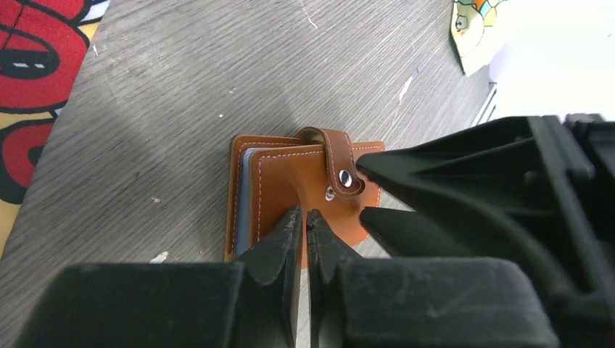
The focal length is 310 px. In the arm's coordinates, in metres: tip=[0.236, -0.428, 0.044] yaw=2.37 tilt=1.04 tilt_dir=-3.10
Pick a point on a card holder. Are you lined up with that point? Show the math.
Card holder: pixel (289, 170)
Spot straight below the gripper: (302, 213)
Offset right in the picture ≈ -0.005 m
Offset up in the picture ≈ 0.021 m
Picture right, in the arm's axes = (cos(yaw), sin(yaw)) = (cos(2.37), sin(2.37)) = (-0.717, 0.697)
Picture up, in the arm's axes = (-sin(yaw), cos(yaw)) = (-0.697, -0.717)
Move = offset right × picture right + offset up × picture up = -0.005 × (-0.717, 0.697) + 0.021 × (-0.697, -0.717) = (-0.011, -0.019) m
New position = tip + move = (0.236, -0.428) + (-0.011, -0.019) = (0.225, -0.447) m
Length of the move = √((-0.011)² + (-0.019)²) = 0.022 m
Lined up (within 0.02 m)? 0.022 ≥ 0.02, so no
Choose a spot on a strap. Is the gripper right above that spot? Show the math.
Strap: pixel (347, 183)
Spot straight below the gripper: (302, 213)
Offset right in the picture ≈ 0.026 m
Offset up in the picture ≈ 0.012 m
Picture right, in the arm's axes = (cos(yaw), sin(yaw)) = (cos(2.37), sin(2.37)) = (-0.717, 0.697)
Picture up, in the arm's axes = (-sin(yaw), cos(yaw)) = (-0.697, -0.717)
Move = offset right × picture right + offset up × picture up = 0.026 × (-0.717, 0.697) + 0.012 × (-0.697, -0.717) = (-0.027, 0.010) m
New position = tip + move = (0.236, -0.428) + (-0.027, 0.010) = (0.209, -0.418) m
Length of the move = √((-0.027)² + 0.010²) = 0.029 m
Lined up (within 0.02 m)? 0.029 ≥ 0.02, so no
